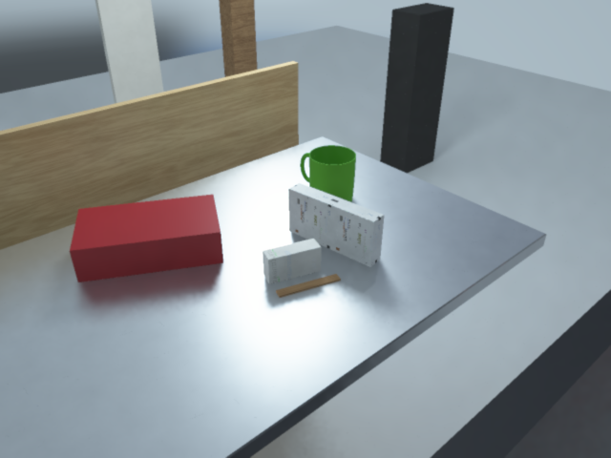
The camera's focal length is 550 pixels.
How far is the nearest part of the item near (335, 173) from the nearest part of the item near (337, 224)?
7.9 centimetres

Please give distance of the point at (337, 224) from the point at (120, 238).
36.5 centimetres

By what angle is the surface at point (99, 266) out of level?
90 deg

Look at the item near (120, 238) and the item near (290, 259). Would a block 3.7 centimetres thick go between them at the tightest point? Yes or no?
yes

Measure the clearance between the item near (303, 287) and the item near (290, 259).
2.1 centimetres

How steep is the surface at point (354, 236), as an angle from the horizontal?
90 deg

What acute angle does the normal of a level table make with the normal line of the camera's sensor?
58 deg

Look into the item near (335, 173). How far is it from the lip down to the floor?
9.6 centimetres

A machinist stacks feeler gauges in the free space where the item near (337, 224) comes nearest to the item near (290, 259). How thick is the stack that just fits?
4.9 centimetres

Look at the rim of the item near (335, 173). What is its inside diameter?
9.2 centimetres

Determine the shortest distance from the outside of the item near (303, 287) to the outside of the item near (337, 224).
5.5 centimetres

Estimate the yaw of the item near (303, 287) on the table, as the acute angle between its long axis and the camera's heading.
66 deg

